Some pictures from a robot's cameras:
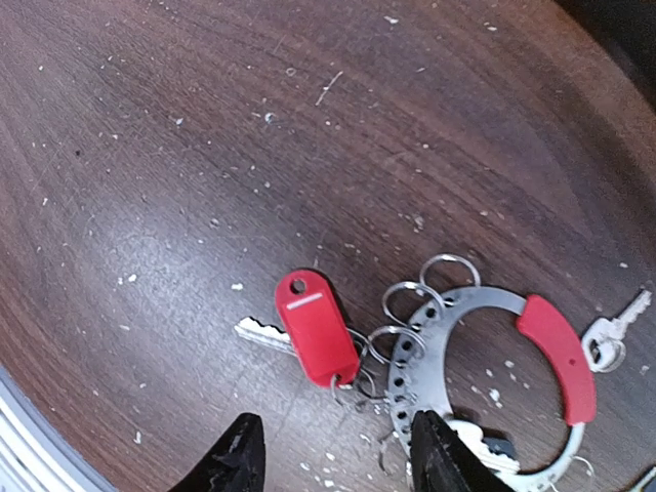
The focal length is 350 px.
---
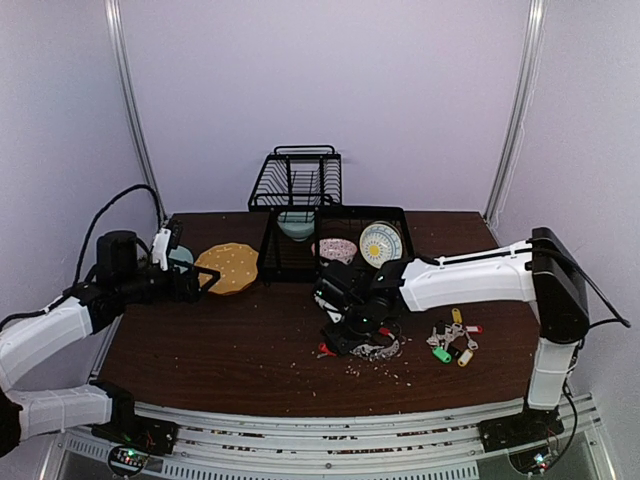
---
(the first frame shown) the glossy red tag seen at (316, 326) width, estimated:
2.2 centimeters
